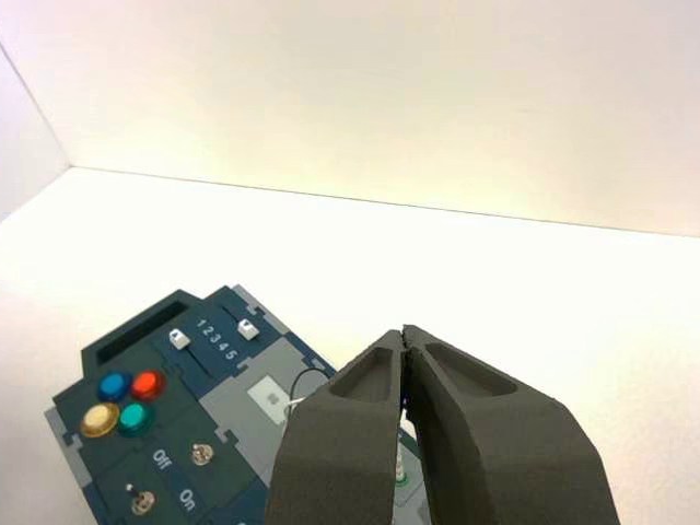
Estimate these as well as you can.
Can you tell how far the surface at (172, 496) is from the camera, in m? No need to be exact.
0.38 m
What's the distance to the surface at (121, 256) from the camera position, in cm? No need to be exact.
74 cm
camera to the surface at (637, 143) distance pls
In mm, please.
561 mm
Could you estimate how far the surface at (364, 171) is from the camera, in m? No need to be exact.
0.72 m
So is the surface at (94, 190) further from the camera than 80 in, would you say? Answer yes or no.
no
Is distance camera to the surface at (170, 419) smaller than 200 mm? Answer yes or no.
no
